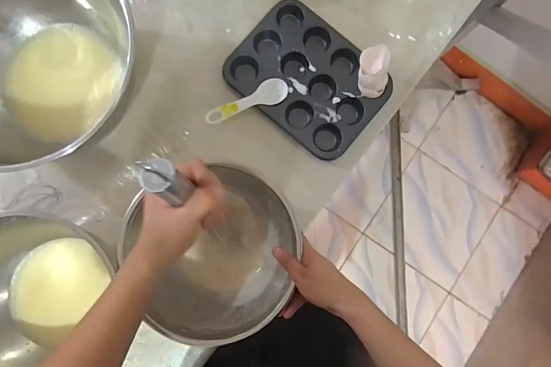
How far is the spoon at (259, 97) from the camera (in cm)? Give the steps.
Edge pixels: (209, 124), (285, 82)
Physical size across the line of sight ≈ 14.4 cm
Size in the image = √((285 - 209)² + (124 - 82)²) = 87 px
Focal length ≈ 340 px
Depth = focal length × physical size / size in the image = 340 × 14.4 / 87 = 56.3 cm
